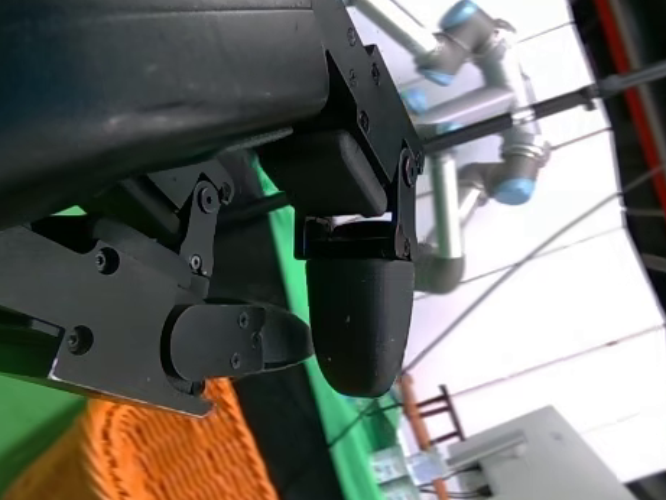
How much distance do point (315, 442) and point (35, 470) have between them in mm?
655

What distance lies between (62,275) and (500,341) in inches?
79.54

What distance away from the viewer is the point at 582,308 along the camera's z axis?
6.456 ft

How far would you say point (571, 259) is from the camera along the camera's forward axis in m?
1.964

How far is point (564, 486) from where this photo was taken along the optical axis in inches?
50.28

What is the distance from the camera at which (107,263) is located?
0.091 meters

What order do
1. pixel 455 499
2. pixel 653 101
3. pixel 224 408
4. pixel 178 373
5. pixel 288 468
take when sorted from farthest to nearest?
pixel 653 101 → pixel 455 499 → pixel 288 468 → pixel 224 408 → pixel 178 373

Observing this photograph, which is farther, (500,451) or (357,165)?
(500,451)

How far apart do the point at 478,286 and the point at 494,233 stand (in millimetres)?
198

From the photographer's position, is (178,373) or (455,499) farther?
(455,499)

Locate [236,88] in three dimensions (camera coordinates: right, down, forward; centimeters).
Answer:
(-1.2, -2.0, 7.2)

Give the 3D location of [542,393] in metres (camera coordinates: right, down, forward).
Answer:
(0.755, 0.519, 2.008)

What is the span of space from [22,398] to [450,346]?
1774 mm

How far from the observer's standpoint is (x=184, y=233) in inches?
4.86

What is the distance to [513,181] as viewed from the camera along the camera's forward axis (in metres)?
1.625

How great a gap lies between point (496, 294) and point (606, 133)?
650 mm

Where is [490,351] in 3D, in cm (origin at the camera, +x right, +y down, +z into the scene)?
(55.6, 36.0, 197.7)

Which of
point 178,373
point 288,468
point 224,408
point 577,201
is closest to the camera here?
point 178,373

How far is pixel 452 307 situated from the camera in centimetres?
202.8

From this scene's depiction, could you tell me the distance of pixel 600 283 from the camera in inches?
77.33

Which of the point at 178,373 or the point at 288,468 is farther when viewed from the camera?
the point at 288,468

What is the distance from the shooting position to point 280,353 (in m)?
0.135

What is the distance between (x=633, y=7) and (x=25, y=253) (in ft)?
13.797
